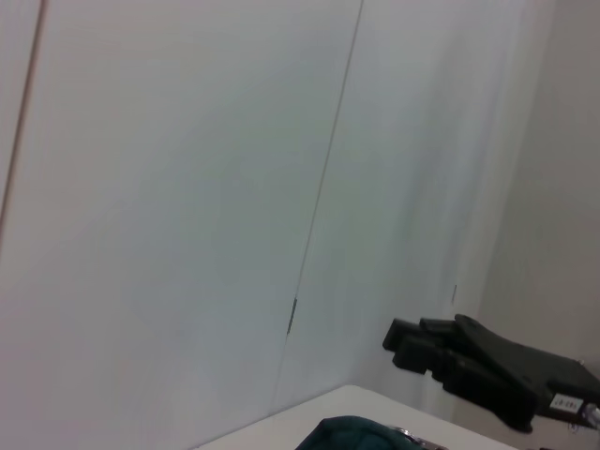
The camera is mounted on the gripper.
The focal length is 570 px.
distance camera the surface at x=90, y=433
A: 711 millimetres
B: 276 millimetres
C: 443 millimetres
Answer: C
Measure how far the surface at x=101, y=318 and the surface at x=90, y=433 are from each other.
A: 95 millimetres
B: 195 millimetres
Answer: A
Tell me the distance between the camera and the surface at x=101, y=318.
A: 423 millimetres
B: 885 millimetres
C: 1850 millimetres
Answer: A
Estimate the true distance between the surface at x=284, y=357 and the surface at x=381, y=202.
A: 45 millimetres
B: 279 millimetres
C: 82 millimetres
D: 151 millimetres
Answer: B
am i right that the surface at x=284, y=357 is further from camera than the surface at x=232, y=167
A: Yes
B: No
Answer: A
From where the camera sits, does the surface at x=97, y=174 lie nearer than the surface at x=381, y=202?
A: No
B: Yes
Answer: B
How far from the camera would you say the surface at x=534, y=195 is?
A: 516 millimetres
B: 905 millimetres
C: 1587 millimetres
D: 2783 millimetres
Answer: C
